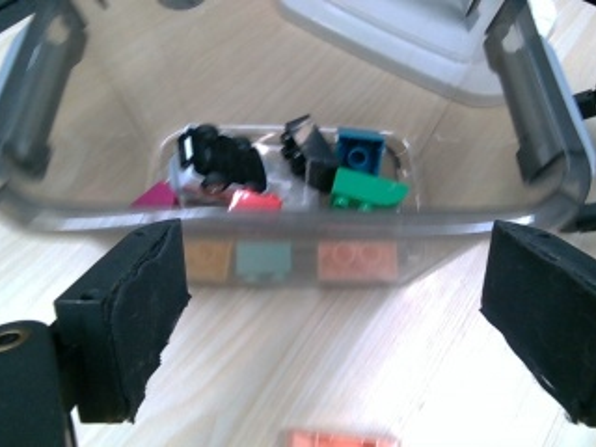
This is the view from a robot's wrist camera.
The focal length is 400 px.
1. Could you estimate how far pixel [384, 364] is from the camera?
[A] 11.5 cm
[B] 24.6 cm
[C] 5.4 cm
B
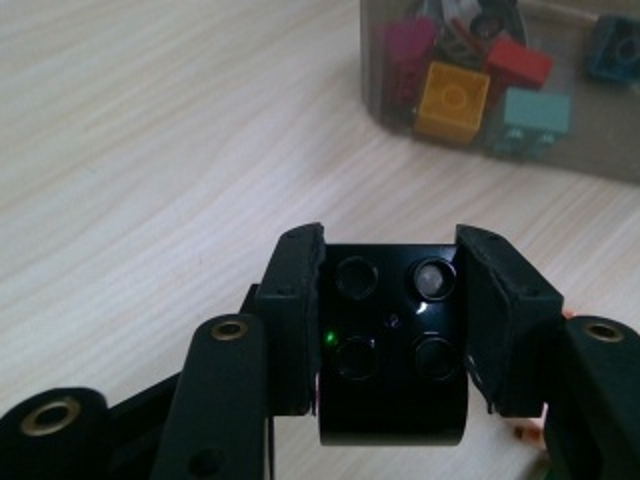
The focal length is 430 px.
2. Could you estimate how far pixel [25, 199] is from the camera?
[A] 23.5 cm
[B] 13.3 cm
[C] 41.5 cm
A
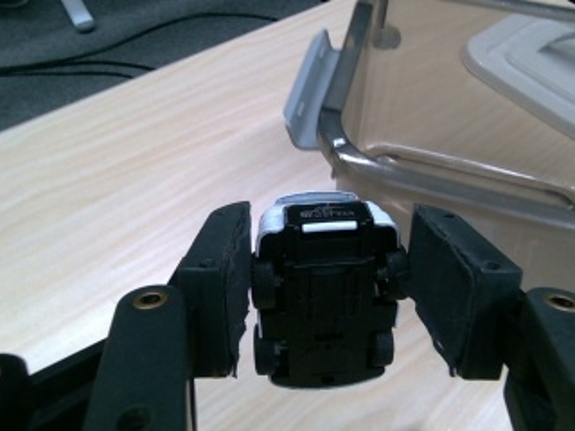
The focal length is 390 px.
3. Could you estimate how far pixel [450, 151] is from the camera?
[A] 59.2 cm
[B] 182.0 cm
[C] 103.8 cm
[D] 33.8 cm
D
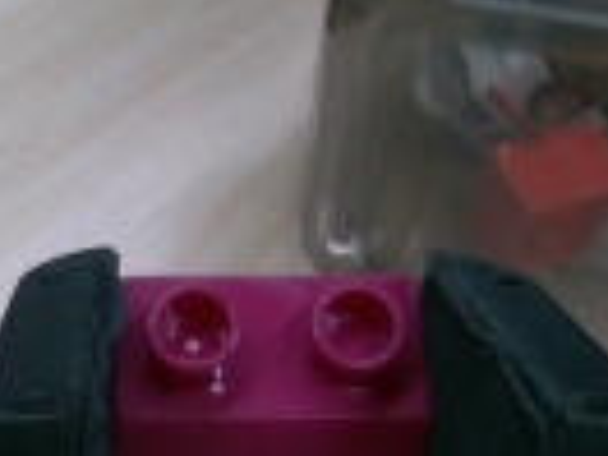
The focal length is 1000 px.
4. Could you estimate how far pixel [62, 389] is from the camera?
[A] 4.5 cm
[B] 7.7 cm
B
